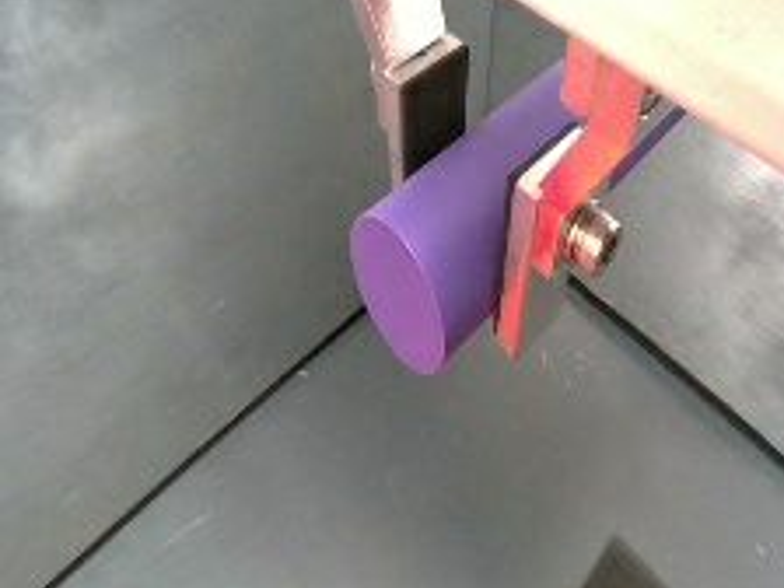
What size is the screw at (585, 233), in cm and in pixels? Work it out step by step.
Real size: about 1.2 cm
Opposite edges: (569, 222), (614, 254)
Size in the image = sqrt((614 - 569)^2 + (254 - 222)^2) = 55 px
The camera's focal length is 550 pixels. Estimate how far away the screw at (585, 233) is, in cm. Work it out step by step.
Depth = focal length * real size / size in the image = 550 * 1.2 / 55 = 12.0 cm
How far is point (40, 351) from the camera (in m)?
0.294
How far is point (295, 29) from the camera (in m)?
0.354
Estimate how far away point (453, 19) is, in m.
0.413
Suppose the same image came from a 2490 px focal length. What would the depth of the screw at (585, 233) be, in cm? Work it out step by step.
Depth = focal length * real size / size in the image = 2490 * 1.2 / 55 = 54.3 cm
